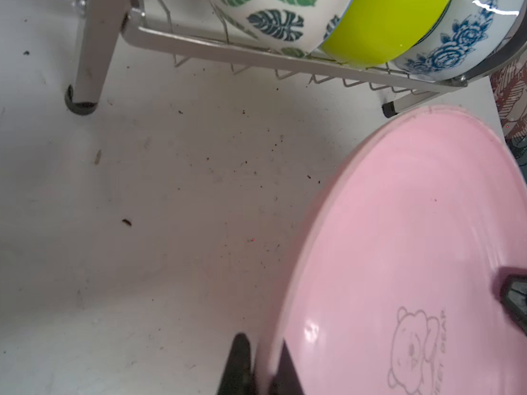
Required end-effector translation to the small bear drawing at x=411, y=373? [mm]
Answer: 67 millimeters right / 48 millimeters down / 22 millimeters forward
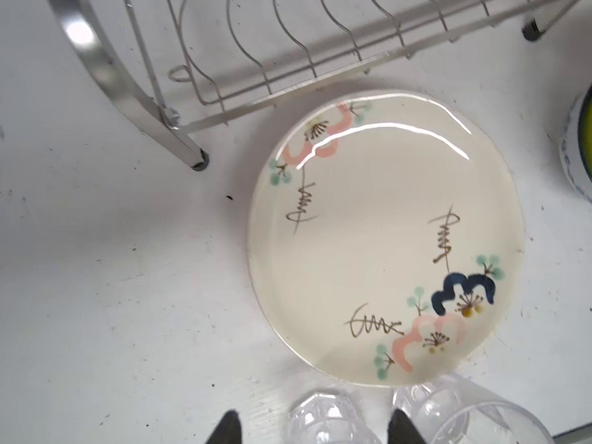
Required end-effector translation to the curved chrome side handle at x=73, y=18? [mm]
Answer: 96 millimeters left / 96 millimeters up / 101 millimeters forward
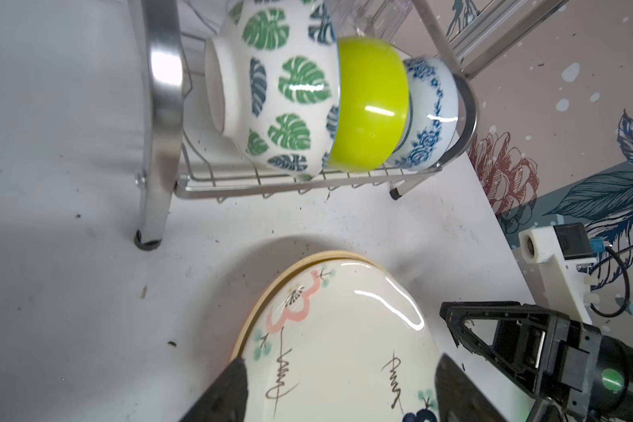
Required end-effector translation to the blue-patterned bowl at x=432, y=120? [mm]
Answer: 91 millimeters right / 43 millimeters up / 207 millimeters forward
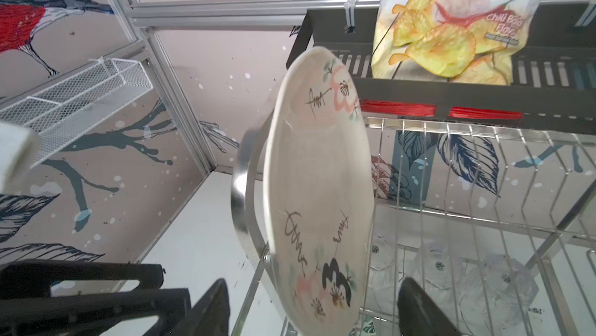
Required end-effector translation to the plate at x=322, y=292? [mm]
Answer: 6 millimeters right / 69 millimeters down / 47 millimeters forward
